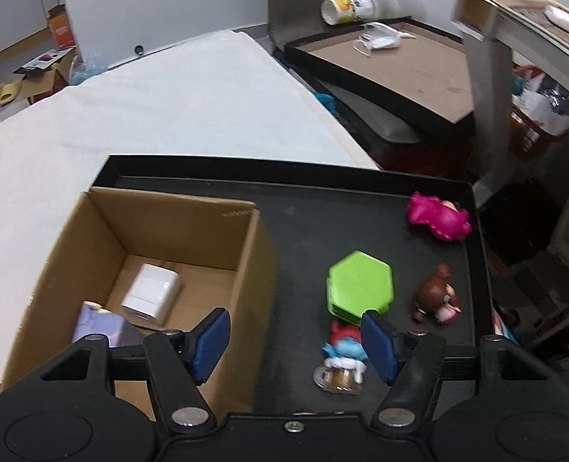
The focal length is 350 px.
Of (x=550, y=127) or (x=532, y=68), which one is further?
(x=532, y=68)

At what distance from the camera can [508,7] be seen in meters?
0.200

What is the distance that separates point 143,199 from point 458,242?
29.9cm

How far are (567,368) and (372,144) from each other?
0.549 m

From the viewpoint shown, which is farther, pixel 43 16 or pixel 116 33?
pixel 43 16

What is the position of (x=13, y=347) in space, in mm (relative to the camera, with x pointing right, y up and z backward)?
(-191, -82, -182)

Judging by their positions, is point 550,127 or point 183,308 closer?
point 183,308

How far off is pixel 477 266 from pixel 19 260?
50.1 centimetres

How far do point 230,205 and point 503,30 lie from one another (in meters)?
0.270

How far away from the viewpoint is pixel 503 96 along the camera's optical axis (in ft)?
1.065

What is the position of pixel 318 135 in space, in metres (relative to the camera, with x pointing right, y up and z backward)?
(0.042, 0.119, -0.428)

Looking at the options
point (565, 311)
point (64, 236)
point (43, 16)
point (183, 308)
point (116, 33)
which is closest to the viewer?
point (64, 236)

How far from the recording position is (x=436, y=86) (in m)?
0.545

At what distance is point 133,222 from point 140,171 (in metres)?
0.135

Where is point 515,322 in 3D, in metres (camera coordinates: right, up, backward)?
(0.594, -0.238, -0.740)

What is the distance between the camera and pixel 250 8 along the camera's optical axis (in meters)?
1.425

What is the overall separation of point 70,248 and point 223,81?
0.374 m

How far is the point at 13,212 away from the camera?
1.219 feet

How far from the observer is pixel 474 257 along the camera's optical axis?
1.002 feet

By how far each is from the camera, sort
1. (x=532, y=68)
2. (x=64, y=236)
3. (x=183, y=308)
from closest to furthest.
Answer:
(x=64, y=236) < (x=183, y=308) < (x=532, y=68)

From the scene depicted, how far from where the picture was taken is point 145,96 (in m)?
0.498

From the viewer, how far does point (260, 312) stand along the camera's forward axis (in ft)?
0.784

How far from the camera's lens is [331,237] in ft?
1.109
